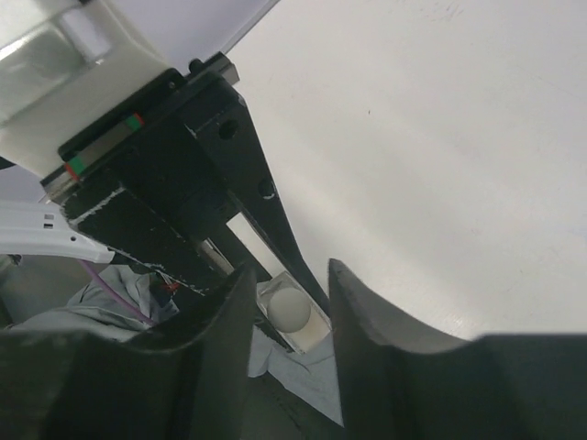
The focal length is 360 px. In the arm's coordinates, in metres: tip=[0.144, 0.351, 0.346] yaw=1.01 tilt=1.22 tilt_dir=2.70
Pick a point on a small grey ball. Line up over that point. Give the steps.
Small grey ball: pixel (288, 309)
Spot straight below the gripper: (305, 275)
Offset right in the image ≈ -0.007 m
Offset up in the image ≈ -0.016 m
Image right, in the arm's axes = (cos(yaw), sin(yaw)) = (cos(1.01), sin(1.01)) = (0.532, 0.847)
Image up, in the arm's axes = (-sin(yaw), cos(yaw)) = (-0.847, 0.532)
Move = offset right × image right + offset up × image up = -0.007 × (0.532, 0.847) + (-0.016) × (-0.847, 0.532) = (0.010, -0.014) m
New position = tip + move = (0.144, 0.351) + (0.010, -0.014) = (0.154, 0.337) m
Length of the move = √(0.010² + (-0.014)²) = 0.017 m
Lined up before moving (within 0.02 m)? 0.017 < 0.02, so yes
